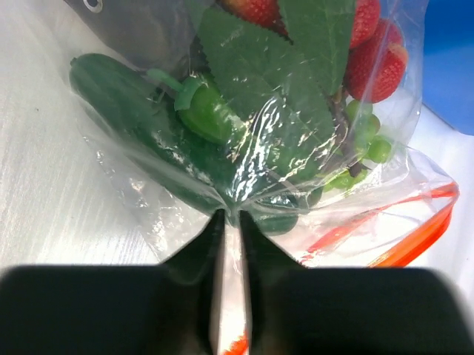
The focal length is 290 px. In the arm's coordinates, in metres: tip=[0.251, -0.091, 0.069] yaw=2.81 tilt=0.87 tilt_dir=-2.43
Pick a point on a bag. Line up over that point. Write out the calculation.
Bag: pixel (275, 111)
Going straight down, the gripper lands at: (234, 217)
Offset right in the picture ≈ 0.017 m
Offset up in the picture ≈ 0.053 m
Picture right, in the arm's axes = (cos(yaw), sin(yaw)) = (cos(2.81), sin(2.81)) = (-0.946, 0.326)
Picture up, in the arm's axes = (-sin(yaw), cos(yaw)) = (-0.326, -0.946)
Move = offset right × picture right + offset up × picture up = 0.017 × (-0.946, 0.326) + 0.053 × (-0.326, -0.946) = (-0.033, -0.045) m
Goal = tip + move = (0.251, -0.091) + (-0.033, -0.045) = (0.218, -0.136) m
Distance to move = √((-0.033)² + (-0.045)²) = 0.056 m
Lined up already (within 0.02 m)? 0.056 ≥ 0.02, so no
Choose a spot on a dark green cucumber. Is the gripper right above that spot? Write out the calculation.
Dark green cucumber: pixel (191, 166)
Going straight down, the gripper lands at: (234, 217)
Offset right in the picture ≈ -0.020 m
Offset up in the picture ≈ 0.026 m
Picture right, in the arm's axes = (cos(yaw), sin(yaw)) = (cos(2.81), sin(2.81)) = (-0.946, 0.326)
Picture up, in the arm's axes = (-sin(yaw), cos(yaw)) = (-0.326, -0.946)
Move = offset right × picture right + offset up × picture up = -0.020 × (-0.946, 0.326) + 0.026 × (-0.326, -0.946) = (0.010, -0.031) m
Goal = tip + move = (0.251, -0.091) + (0.010, -0.031) = (0.261, -0.122) m
Distance to move = √(0.010² + (-0.031)²) = 0.033 m
Lined up (within 0.02 m)? 0.033 ≥ 0.02, so no
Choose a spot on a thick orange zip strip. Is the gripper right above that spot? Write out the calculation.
Thick orange zip strip: pixel (422, 238)
Going straight down, the gripper lands at: (234, 217)
Offset right in the picture ≈ 0.141 m
Offset up in the picture ≈ -0.028 m
Picture right, in the arm's axes = (cos(yaw), sin(yaw)) = (cos(2.81), sin(2.81)) = (-0.946, 0.326)
Picture up, in the arm's axes = (-sin(yaw), cos(yaw)) = (-0.326, -0.946)
Move = offset right × picture right + offset up × picture up = 0.141 × (-0.946, 0.326) + (-0.028) × (-0.326, -0.946) = (-0.124, 0.072) m
Goal = tip + move = (0.251, -0.091) + (-0.124, 0.072) = (0.127, -0.019) m
Distance to move = √((-0.124)² + 0.072²) = 0.143 m
Lined up (within 0.02 m)? 0.143 ≥ 0.02, so no
